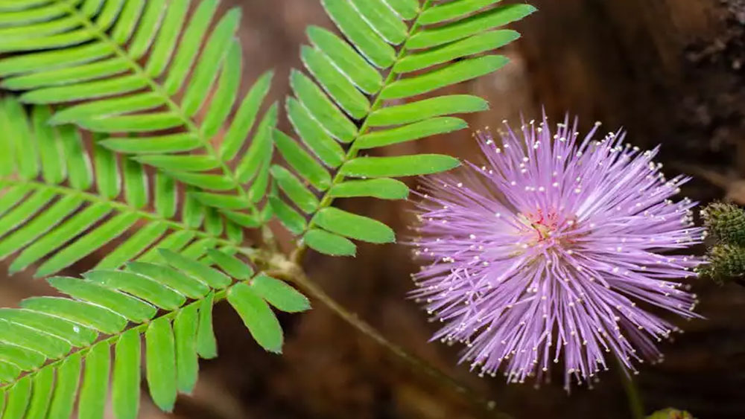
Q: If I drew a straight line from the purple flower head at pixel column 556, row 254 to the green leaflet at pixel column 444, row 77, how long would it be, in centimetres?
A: 1.5 cm
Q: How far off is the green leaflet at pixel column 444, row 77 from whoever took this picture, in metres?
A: 0.077 m
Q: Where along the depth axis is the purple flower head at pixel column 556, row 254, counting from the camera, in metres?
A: 0.077 m
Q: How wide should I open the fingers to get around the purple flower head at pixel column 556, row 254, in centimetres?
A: 2.1 cm
